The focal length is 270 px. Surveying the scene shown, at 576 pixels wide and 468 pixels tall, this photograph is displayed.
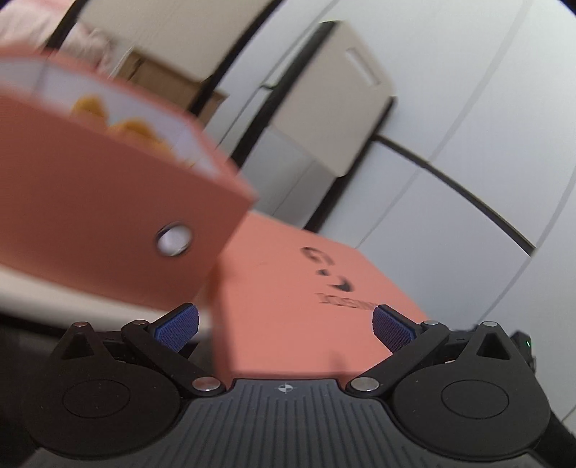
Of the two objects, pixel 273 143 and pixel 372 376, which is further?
pixel 273 143

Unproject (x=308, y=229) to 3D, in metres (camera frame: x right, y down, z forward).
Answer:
(0.067, -0.037, 0.785)

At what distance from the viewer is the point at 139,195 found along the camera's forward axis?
0.139 metres

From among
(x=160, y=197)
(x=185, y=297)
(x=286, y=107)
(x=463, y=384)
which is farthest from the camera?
(x=286, y=107)

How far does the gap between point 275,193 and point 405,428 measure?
3.220ft

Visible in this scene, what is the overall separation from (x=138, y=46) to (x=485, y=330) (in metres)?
0.549

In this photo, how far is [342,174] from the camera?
735 millimetres

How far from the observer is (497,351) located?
2.73 inches

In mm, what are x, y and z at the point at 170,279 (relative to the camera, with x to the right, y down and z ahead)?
(-84, 28, 184)

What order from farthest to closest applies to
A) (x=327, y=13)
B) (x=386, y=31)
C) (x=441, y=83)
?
(x=327, y=13), (x=386, y=31), (x=441, y=83)

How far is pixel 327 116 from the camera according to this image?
60.1 cm

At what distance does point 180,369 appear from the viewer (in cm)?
6.6

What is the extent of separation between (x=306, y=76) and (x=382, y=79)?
0.903ft

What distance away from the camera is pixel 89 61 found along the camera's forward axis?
1.804 feet

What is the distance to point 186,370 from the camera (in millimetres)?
66

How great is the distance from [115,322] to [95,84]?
0.382 m

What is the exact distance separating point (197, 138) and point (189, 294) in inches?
9.01

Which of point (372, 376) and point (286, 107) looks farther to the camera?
point (286, 107)

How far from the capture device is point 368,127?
696mm

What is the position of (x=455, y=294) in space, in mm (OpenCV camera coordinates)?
(380, 117, 508)

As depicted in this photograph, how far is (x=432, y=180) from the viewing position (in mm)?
602

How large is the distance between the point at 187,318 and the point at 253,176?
1.054m

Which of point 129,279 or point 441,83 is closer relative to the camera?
point 129,279
